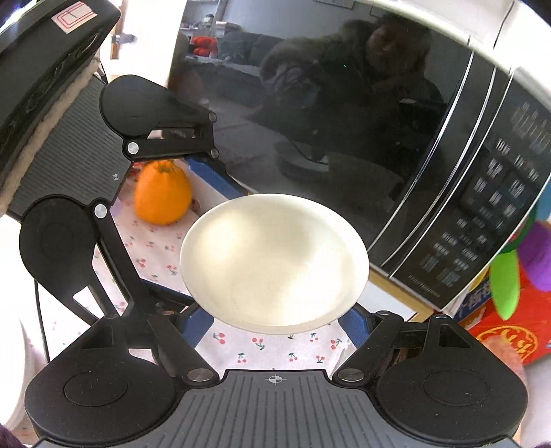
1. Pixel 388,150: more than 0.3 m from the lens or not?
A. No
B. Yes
A
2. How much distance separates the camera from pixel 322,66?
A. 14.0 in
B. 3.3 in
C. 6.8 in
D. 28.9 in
C
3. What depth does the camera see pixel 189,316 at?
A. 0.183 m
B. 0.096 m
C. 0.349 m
B
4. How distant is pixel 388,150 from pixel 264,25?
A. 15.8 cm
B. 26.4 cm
A
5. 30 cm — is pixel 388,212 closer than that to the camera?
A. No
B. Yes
B
